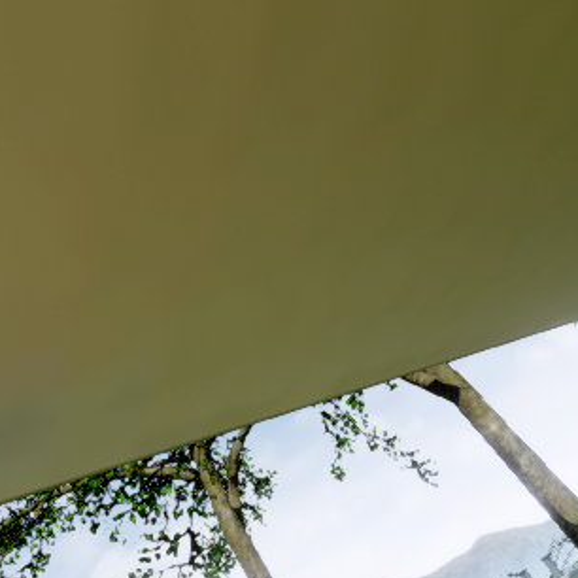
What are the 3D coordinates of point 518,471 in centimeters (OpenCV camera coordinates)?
(479, 382, 1366)

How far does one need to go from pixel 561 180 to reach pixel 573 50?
38 cm

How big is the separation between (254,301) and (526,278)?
2.93ft

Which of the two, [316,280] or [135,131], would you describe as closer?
[135,131]

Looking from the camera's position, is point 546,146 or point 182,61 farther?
point 546,146

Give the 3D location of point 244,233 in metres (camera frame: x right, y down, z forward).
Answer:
(-0.07, -0.08, 0.84)

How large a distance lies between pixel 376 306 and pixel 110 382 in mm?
566

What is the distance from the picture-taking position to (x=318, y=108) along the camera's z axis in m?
0.74

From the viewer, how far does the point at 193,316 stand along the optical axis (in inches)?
36.7

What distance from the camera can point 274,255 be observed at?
93 centimetres

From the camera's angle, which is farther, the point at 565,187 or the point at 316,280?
the point at 565,187

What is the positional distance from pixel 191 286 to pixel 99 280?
153mm

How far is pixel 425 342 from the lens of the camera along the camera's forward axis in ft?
5.16

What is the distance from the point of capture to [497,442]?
14022 mm

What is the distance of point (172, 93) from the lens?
604mm

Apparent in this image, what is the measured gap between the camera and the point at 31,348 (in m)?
0.78

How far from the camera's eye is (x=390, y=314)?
1322mm

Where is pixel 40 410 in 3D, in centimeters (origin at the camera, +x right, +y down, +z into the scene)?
(-38, 18, 90)

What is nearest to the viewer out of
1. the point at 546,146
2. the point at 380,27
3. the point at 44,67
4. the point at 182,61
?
the point at 44,67

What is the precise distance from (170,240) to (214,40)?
28 cm

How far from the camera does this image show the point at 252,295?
98 centimetres

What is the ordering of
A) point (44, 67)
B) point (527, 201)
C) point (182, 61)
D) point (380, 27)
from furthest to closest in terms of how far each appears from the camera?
point (527, 201), point (380, 27), point (182, 61), point (44, 67)

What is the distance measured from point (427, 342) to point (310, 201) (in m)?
0.82
